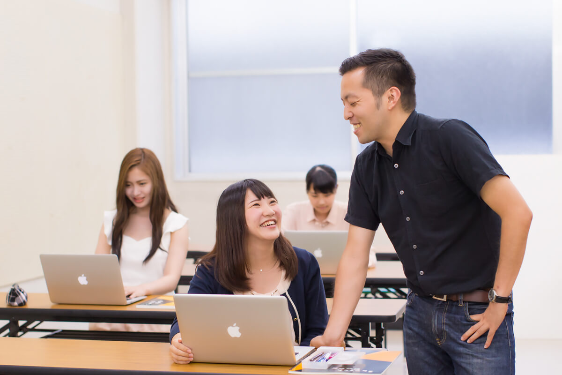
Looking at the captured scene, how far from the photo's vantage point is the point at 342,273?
67.5 inches

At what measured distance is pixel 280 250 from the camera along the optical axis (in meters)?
2.01

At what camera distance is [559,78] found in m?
4.57

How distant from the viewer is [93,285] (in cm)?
237

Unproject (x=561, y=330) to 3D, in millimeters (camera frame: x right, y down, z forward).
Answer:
(2104, 1074, 4207)

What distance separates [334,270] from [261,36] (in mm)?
2832

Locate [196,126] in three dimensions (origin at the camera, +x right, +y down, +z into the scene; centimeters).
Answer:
(-81, -58, 536)

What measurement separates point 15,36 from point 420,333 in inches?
122

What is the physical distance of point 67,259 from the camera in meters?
2.34

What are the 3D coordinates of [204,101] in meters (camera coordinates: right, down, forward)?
(-0.72, -0.82, 5.32)

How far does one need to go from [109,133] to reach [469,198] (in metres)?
3.65

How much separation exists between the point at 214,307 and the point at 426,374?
2.06ft

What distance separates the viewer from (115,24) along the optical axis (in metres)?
4.66

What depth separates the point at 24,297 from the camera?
2480mm

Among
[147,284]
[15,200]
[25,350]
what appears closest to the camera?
[25,350]

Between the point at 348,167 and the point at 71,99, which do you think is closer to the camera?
the point at 71,99

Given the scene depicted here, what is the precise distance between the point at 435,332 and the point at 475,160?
0.47 meters

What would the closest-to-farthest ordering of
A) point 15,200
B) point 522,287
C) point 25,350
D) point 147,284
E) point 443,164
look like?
1. point 443,164
2. point 25,350
3. point 147,284
4. point 15,200
5. point 522,287

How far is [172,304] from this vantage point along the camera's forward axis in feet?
7.71

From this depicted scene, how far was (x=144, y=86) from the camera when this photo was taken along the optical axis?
194 inches

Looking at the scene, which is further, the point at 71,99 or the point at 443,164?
the point at 71,99

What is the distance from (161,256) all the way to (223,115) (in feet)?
8.78
